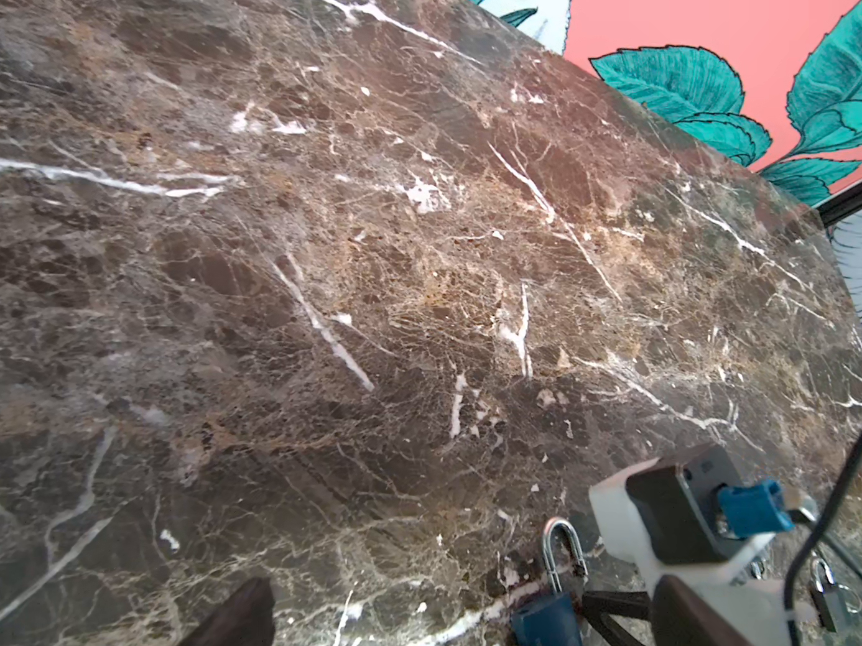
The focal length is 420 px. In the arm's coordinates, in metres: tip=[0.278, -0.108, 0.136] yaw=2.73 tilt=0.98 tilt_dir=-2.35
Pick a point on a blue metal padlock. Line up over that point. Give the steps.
Blue metal padlock: pixel (546, 630)
Where the gripper would land: (326, 582)
Offset right in the picture ≈ 0.113 m
Offset up in the picture ≈ -0.024 m
Picture right, in the arm's axes = (cos(yaw), sin(yaw)) = (cos(2.73), sin(2.73)) = (-0.916, 0.400)
Picture up, in the arm's axes = (-sin(yaw), cos(yaw)) = (-0.400, -0.916)
Move = offset right * picture right + offset up * picture up = 0.113 * (-0.916, 0.400) + (-0.024) * (-0.400, -0.916) = (-0.094, 0.067) m
Target = tip + move = (0.278, -0.108) + (-0.094, 0.067) = (0.184, -0.041) m
Distance to move = sqrt((-0.094)^2 + 0.067^2) = 0.115 m
Lined up already (within 0.02 m)? 0.115 >= 0.02, so no
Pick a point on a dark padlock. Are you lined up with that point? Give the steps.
Dark padlock: pixel (828, 602)
Where the gripper would land: (326, 582)
Offset right in the picture ≈ 0.411 m
Offset up in the picture ≈ -0.024 m
Picture right, in the arm's axes = (cos(yaw), sin(yaw)) = (cos(2.73), sin(2.73)) = (-0.916, 0.400)
Picture up, in the arm's axes = (-sin(yaw), cos(yaw)) = (-0.400, -0.916)
Move = offset right * picture right + offset up * picture up = 0.411 * (-0.916, 0.400) + (-0.024) * (-0.400, -0.916) = (-0.367, 0.186) m
Target = tip + move = (0.278, -0.108) + (-0.367, 0.186) = (-0.089, 0.078) m
Distance to move = sqrt((-0.367)^2 + 0.186^2) = 0.411 m
Lined up (within 0.02 m)? 0.411 >= 0.02, so no
